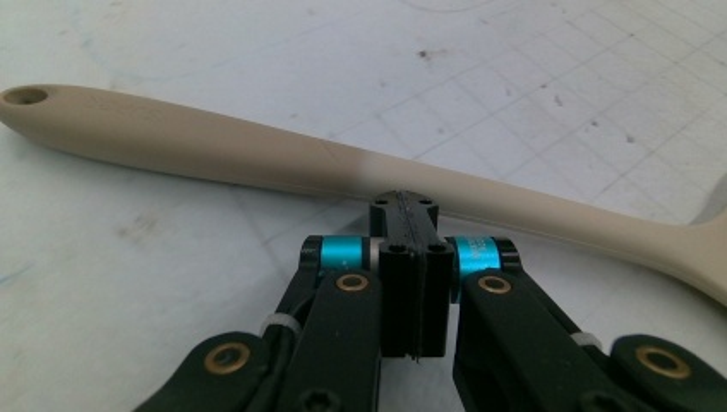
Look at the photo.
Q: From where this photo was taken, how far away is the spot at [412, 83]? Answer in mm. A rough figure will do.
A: It's roughly 152mm from the lens.
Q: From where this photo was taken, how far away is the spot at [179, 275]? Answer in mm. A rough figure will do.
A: It's roughly 104mm from the lens.
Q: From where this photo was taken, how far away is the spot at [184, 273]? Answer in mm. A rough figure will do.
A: It's roughly 105mm from the lens.
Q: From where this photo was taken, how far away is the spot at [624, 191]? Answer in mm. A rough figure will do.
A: It's roughly 130mm from the lens.
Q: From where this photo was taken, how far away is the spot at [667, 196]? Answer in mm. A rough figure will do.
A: It's roughly 130mm from the lens.
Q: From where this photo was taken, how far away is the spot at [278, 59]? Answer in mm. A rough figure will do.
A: It's roughly 155mm from the lens.
